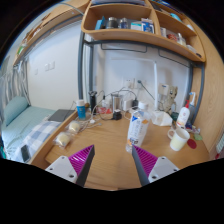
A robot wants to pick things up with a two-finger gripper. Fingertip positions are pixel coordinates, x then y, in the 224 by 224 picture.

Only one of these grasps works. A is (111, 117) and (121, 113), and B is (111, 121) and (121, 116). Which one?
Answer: A

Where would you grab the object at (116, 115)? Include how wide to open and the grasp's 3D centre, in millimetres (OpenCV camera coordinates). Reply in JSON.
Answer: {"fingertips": [[110, 114], [123, 115]], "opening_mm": 78, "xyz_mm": [29, 22, 547]}

